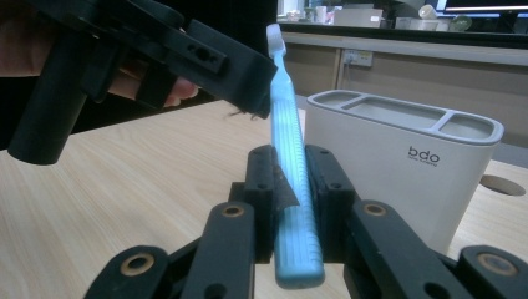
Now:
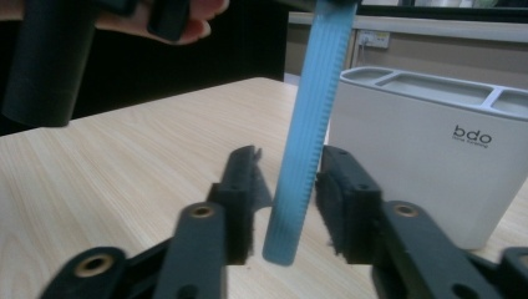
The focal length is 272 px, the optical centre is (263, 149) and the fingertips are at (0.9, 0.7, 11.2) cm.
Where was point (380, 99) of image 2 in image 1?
[345, 121]
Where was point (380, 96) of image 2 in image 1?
[345, 119]
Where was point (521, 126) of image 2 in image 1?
[462, 148]
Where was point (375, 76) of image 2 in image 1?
[345, 99]
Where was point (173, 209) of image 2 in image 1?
[155, 226]
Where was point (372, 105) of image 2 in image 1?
[339, 127]
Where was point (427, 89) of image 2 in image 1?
[391, 111]
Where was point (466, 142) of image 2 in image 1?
[419, 161]
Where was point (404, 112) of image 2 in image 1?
[366, 134]
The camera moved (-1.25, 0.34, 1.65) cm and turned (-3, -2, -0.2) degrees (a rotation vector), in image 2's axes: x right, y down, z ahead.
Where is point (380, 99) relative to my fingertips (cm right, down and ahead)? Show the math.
Match in image 1: (345, 121)
Lens distortion: small
Corrected for the turn = (345, 121) rotated by (3, 2, 0.2) degrees = (356, 106)
Shift in x = 356 - 380 = -24 px
Pixels from centre = 356 - 263 = 93 px
Depth = (focal length × move right - pixels from centre × move ahead) / shift = (272 × (-1.25) - 93 × 1.65) / (-24) = (-340 - 153.45) / (-24) = -493.45 / (-24) = 20.6 cm
Right of the camera = (x - centre x) × depth / focal length = (380 - 263) × 20.6 / 272 = 8.9 cm
Down from the camera = (y - centre y) × depth / focal length = (99 - 149) × 20.6 / 272 = -3.8 cm
From the fingertips = (right, down, depth) - fingertips = (8.9, -3.8, 20.6) - (0.9, 0.7, 11.2) = (8.0, -4.5, 9.4) cm
Between the fingers? no
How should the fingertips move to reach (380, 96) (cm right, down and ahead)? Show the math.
Match in image 1: (345, 119)
Lens distortion: small
Corrected for the turn = (345, 119) rotated by (3, 2, 0.2) degrees = (356, 104)
Shift in x = 356 - 380 = -24 px
Pixels from centre = 356 - 263 = 93 px
Depth = (focal length × move right - pixels from centre × move ahead) / shift = (272 × (-1.25) - 93 × 1.65) / (-24) = (-340 - 153.45) / (-24) = -493.45 / (-24) = 20.6 cm
Right of the camera = (x - centre x) × depth / focal length = (380 - 263) × 20.6 / 272 = 8.9 cm
Down from the camera = (y - centre y) × depth / focal length = (96 - 149) × 20.6 / 272 = -4.0 cm
From the fingertips = (right, down, depth) - fingertips = (8.9, -4.0, 20.6) - (0.9, 0.7, 11.2) = (8.0, -4.7, 9.4) cm
Between the fingers? no
